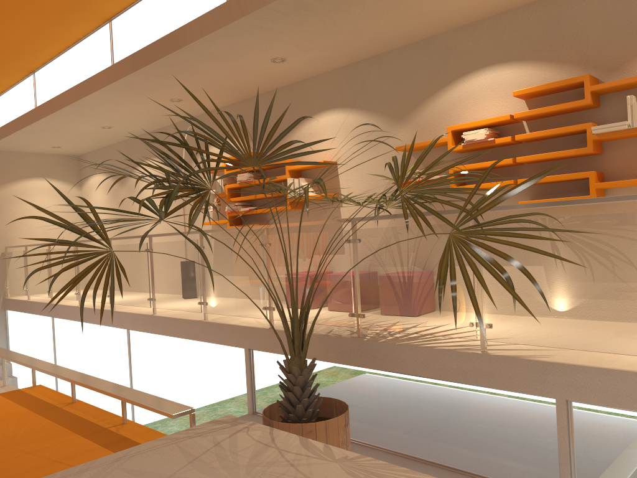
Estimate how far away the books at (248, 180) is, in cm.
692.6
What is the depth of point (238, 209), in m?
7.090
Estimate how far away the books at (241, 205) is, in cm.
709.5
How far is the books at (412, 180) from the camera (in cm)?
523.4
